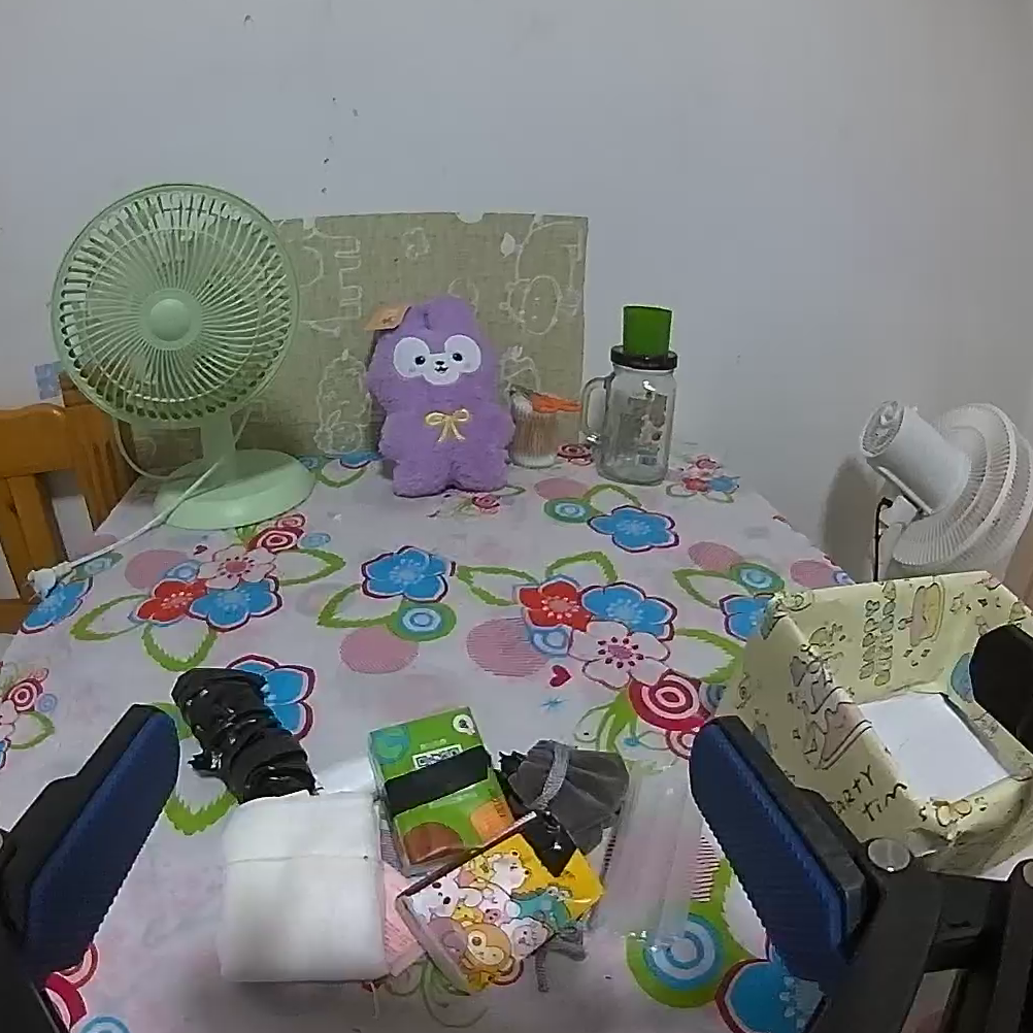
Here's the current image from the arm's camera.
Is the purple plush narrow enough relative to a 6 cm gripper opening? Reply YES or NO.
NO.
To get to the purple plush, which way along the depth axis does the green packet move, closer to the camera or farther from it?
Farther.
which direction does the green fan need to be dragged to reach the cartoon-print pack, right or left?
Right.
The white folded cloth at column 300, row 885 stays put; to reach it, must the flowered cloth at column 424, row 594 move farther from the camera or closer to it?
Closer.
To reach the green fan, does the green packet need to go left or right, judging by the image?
Left.
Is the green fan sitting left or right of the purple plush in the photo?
Left.
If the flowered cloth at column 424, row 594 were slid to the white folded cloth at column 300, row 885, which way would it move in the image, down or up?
Down.
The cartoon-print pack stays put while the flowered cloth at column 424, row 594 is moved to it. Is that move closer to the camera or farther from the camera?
Closer.
